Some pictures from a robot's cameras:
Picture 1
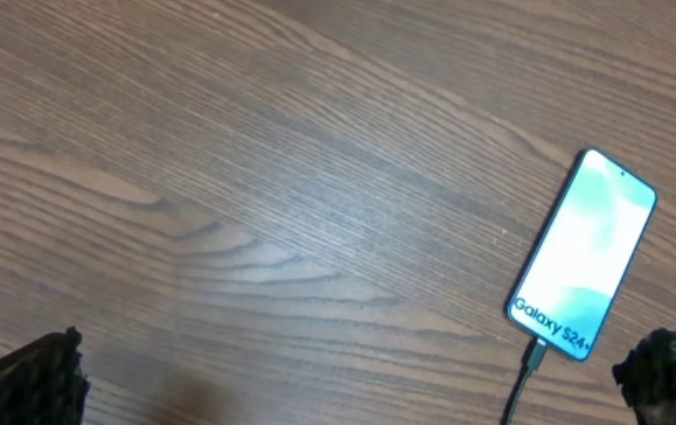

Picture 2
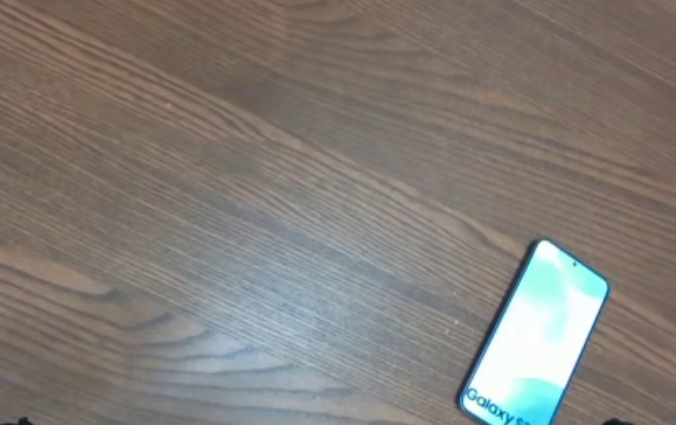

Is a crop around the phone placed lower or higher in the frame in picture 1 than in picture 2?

Higher

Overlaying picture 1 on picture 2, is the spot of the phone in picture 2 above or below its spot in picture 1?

Below

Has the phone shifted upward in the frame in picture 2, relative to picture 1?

No

